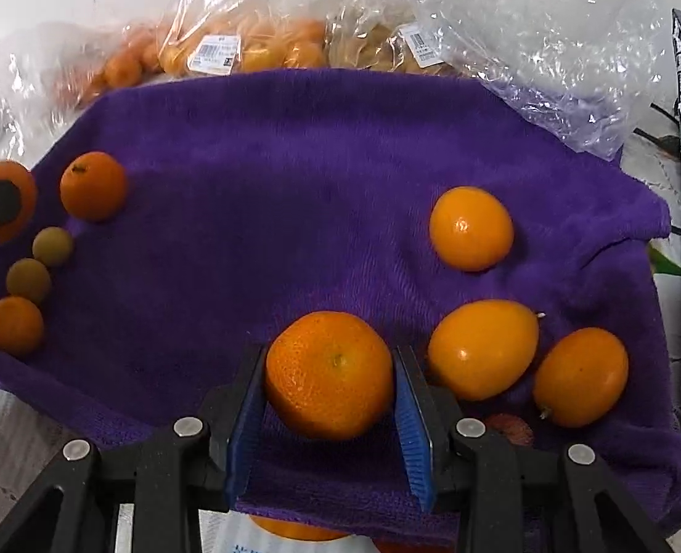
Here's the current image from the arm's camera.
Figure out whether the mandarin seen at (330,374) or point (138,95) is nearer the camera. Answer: The mandarin seen at (330,374).
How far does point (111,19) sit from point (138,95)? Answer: 27.9 centimeters.
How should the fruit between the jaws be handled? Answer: Grip it gently but firmly so that its skin isn't bruised or split.
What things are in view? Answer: Orange and yellow fruits, small brownish fruits, a purple towel, clear plastic bags, white labels and a black gripper.
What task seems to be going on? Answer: A gripper seems to be picking up or placing a piece of fruit on a cloth.
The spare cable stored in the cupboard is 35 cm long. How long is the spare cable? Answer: 35 cm
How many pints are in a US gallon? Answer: There are 8 pints in a US gallon.
